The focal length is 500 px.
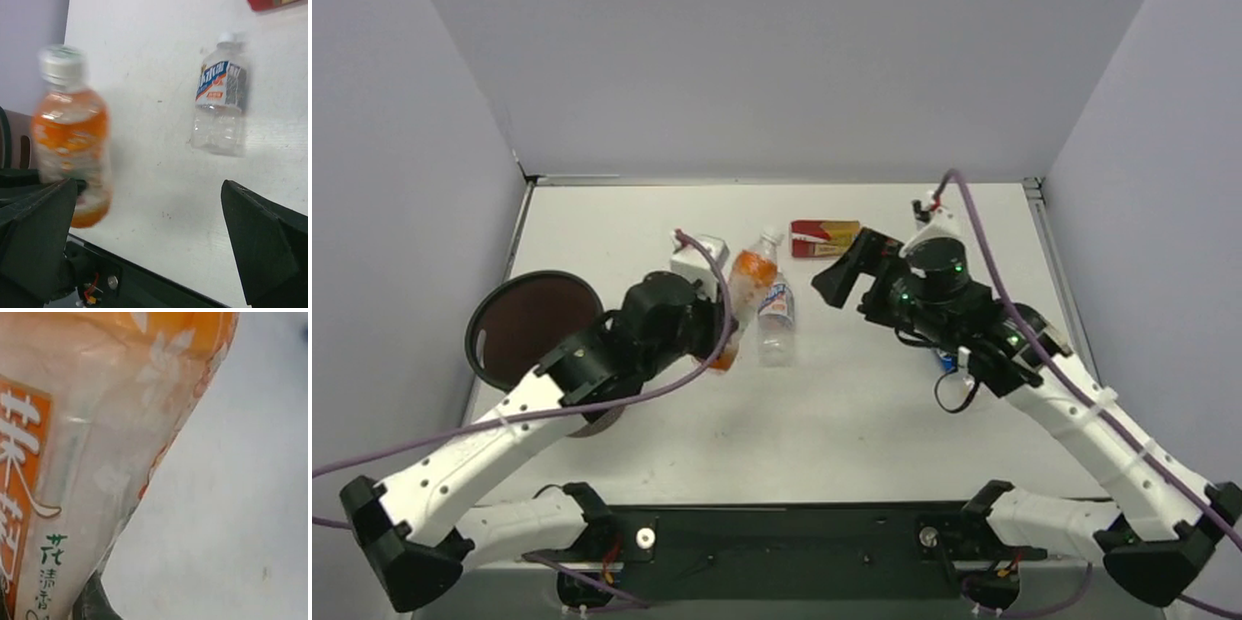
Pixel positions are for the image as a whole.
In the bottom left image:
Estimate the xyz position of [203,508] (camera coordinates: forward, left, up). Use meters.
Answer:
(0.433, -0.041, -0.036)

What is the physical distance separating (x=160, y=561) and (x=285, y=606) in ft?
0.384

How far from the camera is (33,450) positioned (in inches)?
3.58

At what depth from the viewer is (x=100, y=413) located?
0.090 m

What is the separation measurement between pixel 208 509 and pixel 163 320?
0.354 metres

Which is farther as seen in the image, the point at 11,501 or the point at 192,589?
the point at 192,589

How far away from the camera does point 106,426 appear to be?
91mm

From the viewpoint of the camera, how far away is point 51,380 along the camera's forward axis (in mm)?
87

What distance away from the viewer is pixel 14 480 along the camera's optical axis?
0.304ft

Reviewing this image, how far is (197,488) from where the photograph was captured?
0.436 m

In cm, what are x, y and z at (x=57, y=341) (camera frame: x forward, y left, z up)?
(8.6, 1.7, 2.1)

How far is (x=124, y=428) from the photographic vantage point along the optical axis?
92 millimetres

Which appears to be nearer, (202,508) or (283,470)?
(202,508)

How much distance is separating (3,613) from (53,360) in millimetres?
58

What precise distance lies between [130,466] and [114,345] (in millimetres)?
23

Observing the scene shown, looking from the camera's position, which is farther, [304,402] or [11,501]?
[304,402]

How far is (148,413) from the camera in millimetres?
93
